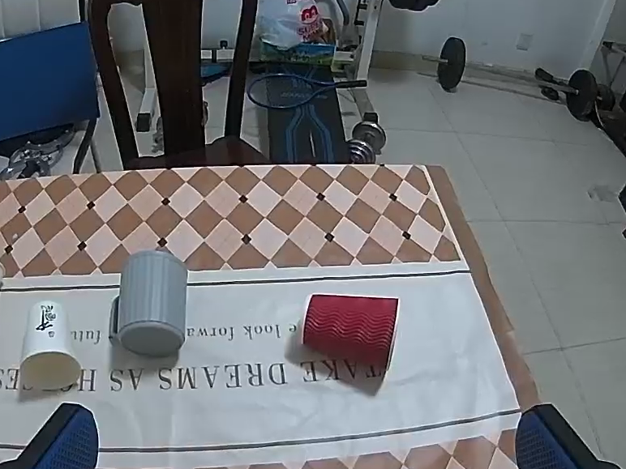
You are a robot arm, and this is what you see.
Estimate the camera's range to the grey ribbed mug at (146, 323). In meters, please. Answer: 0.532 meters, roughly.
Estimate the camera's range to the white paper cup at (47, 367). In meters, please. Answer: 0.513 meters, roughly.
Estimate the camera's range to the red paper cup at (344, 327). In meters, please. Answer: 0.571 meters, roughly.
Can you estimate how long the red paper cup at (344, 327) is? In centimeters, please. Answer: Best guess, 10.6 centimeters.
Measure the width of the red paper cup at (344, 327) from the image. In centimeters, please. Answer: The red paper cup at (344, 327): about 7.5 centimeters.
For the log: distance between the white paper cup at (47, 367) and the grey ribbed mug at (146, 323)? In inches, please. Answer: I get 5.2 inches.
